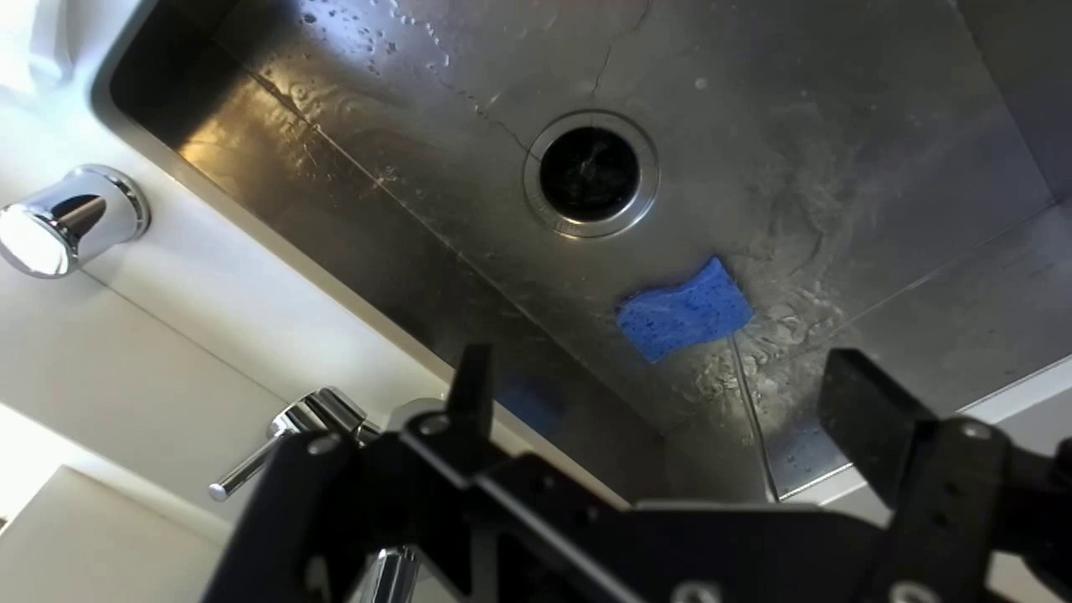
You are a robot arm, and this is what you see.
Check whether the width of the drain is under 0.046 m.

nope

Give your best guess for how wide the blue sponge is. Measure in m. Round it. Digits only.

0.06

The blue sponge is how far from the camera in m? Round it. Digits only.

0.58

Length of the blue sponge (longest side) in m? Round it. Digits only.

0.11

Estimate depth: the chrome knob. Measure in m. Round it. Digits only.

0.32

